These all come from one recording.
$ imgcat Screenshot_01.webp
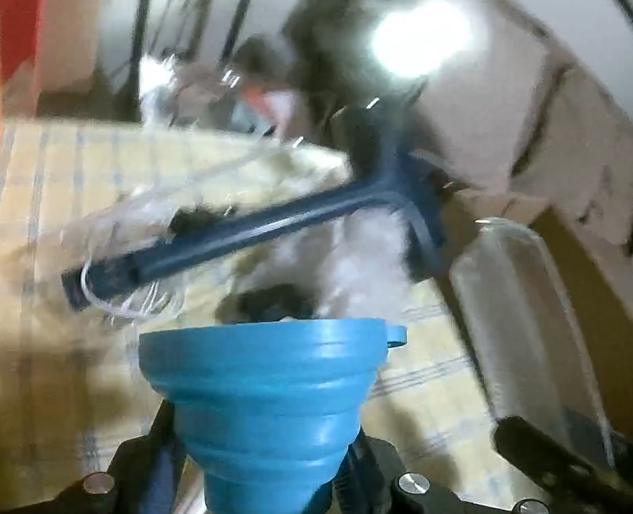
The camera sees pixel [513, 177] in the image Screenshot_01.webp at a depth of 1.111 meters.
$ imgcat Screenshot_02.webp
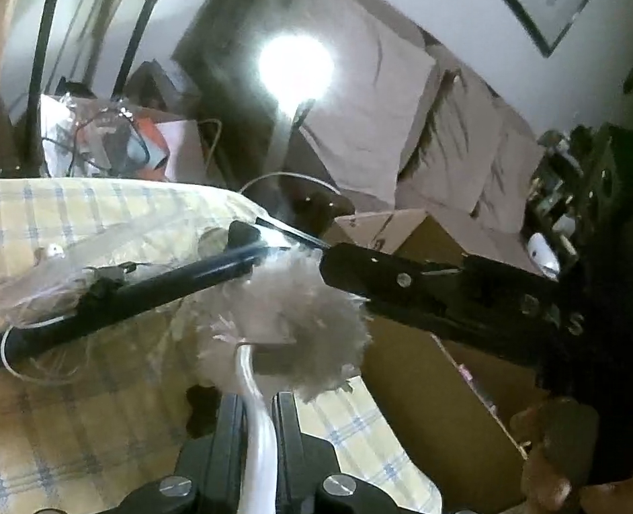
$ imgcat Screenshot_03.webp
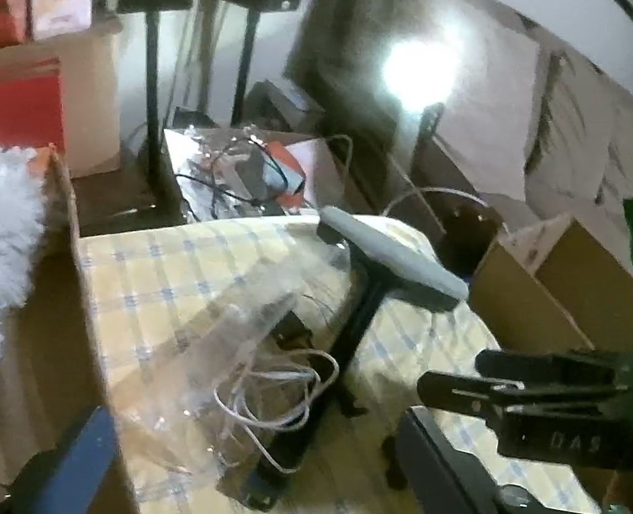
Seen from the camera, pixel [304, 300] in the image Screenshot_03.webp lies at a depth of 0.337 meters.
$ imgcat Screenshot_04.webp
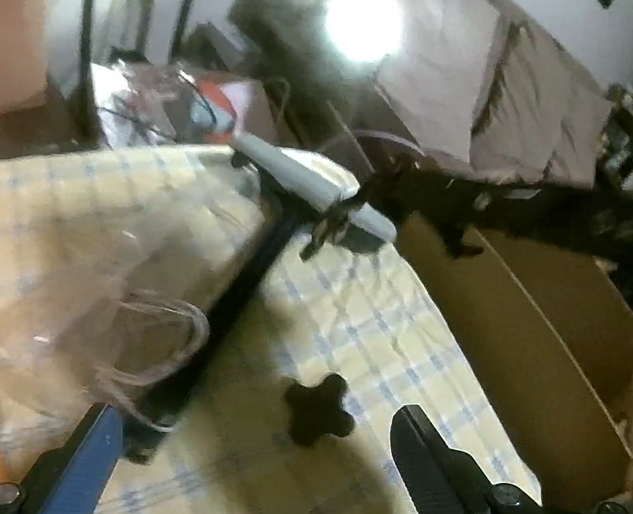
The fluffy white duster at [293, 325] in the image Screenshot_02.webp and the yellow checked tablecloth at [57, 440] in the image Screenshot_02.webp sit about 0.153 meters from each other.
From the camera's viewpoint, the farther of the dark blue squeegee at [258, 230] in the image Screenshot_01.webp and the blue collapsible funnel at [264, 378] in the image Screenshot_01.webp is the dark blue squeegee.
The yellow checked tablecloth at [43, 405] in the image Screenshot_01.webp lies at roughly 0.164 meters from the camera.
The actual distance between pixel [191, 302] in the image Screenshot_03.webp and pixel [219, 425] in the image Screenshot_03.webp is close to 0.102 meters.
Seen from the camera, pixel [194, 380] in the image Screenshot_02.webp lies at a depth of 0.270 meters.
